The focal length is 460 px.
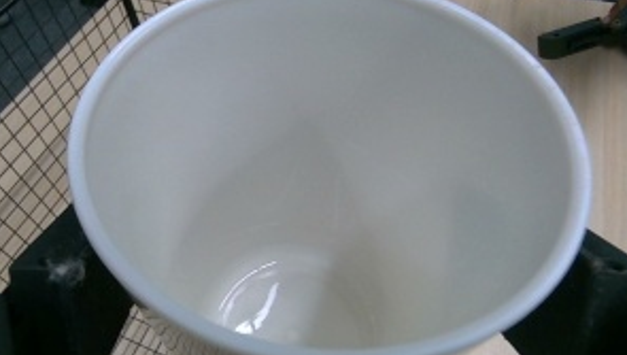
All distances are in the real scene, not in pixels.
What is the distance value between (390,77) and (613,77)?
423 millimetres

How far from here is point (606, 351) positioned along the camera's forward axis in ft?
0.238

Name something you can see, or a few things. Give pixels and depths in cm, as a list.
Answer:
- white cup (330,183): 11.4 cm

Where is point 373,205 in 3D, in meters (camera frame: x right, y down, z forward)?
(0.014, 0.006, 0.111)

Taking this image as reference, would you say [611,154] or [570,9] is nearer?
[611,154]

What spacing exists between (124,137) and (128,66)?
0.41 inches

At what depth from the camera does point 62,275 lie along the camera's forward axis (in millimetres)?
59

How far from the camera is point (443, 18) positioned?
0.072 meters

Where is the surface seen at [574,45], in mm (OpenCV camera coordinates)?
(190, -97, 359)

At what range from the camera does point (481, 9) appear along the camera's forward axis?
1.571 ft

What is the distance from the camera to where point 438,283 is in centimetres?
9.2

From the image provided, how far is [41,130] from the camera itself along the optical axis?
0.384 metres

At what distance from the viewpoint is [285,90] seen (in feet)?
0.290

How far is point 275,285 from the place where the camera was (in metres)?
0.145

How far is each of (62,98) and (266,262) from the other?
0.357 m

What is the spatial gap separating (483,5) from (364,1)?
46.3cm

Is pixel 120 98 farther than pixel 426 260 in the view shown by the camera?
No

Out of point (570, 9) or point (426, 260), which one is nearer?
point (426, 260)
